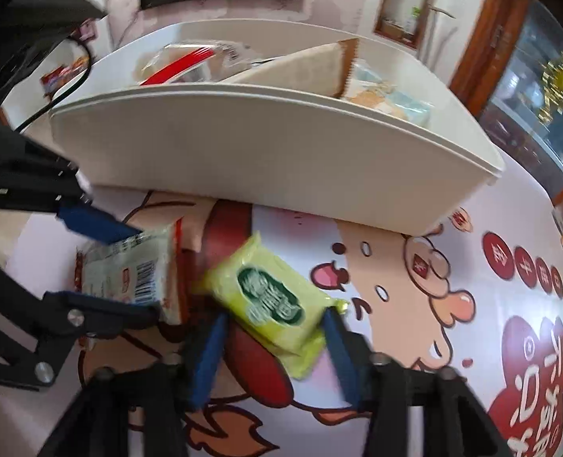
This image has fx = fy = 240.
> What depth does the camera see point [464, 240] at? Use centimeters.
17
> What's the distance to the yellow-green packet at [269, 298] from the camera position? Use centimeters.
11
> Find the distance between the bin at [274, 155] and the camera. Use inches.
5
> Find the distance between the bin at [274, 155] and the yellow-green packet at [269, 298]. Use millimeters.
71
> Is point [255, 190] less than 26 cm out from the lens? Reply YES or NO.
YES
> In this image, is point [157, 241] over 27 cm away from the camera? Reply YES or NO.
NO
